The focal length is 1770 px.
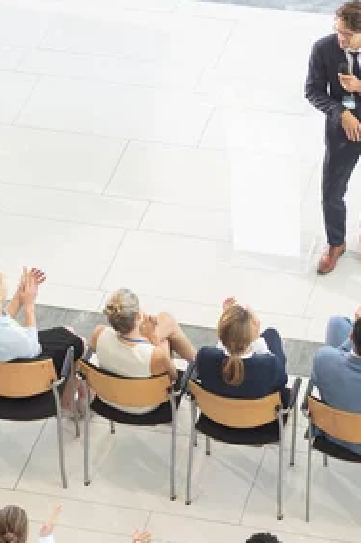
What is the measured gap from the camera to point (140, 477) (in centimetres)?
765

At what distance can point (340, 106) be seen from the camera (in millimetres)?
8413

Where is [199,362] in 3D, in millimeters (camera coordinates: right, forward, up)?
(78, 7206, -370)

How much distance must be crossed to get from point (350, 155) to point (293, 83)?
1.76m

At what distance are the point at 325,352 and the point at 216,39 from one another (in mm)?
4001

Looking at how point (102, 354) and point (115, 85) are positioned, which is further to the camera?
point (115, 85)

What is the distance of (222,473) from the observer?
25.1 feet

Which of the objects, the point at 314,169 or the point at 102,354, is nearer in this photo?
the point at 102,354

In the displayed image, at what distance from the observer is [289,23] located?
1081cm

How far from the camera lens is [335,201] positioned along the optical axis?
8.71 m

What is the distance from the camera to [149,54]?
1059 cm

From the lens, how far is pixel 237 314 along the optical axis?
23.1 feet

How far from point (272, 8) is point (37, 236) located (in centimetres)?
266

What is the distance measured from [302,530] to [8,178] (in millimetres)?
3140

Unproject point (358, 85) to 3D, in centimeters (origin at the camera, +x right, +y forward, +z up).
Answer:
(83, 831, 87)

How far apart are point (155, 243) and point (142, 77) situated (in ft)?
5.37

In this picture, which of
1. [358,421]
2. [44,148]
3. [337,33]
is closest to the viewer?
[358,421]

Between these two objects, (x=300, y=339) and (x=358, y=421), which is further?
(x=300, y=339)

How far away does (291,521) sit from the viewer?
7.35m

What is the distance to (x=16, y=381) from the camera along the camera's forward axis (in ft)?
24.1

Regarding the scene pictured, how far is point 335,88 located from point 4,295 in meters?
2.06

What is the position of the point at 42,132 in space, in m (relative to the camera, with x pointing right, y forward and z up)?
(-0.77, 9.94, 0.77)

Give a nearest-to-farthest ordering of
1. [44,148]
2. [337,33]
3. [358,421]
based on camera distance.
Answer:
[358,421], [337,33], [44,148]
